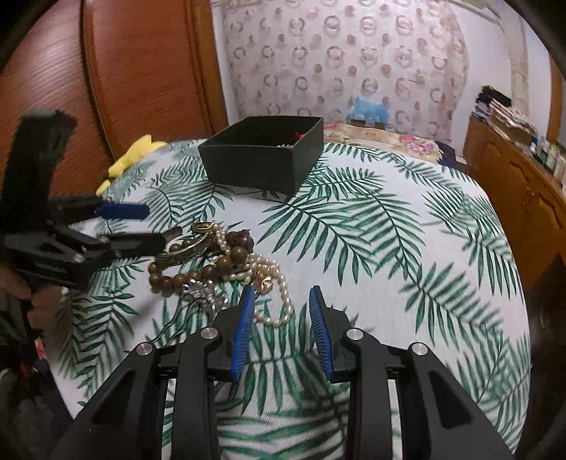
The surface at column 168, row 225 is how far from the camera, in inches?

roughly 9 in

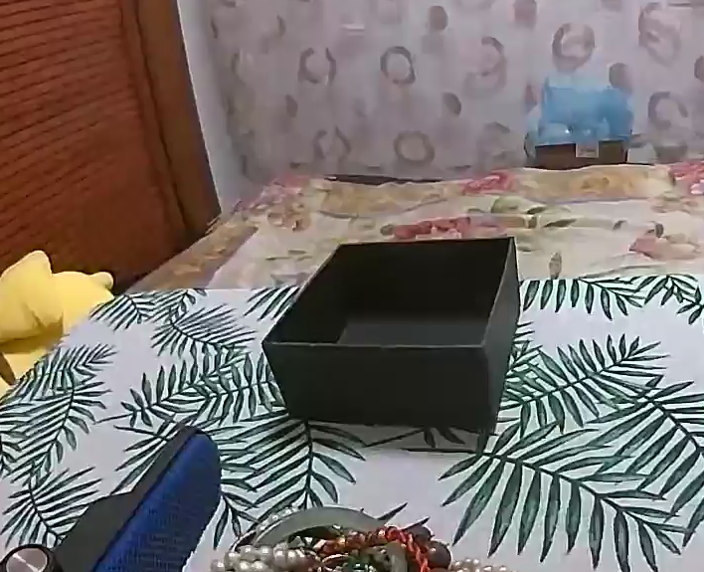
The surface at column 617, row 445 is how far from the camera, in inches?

roughly 11 in

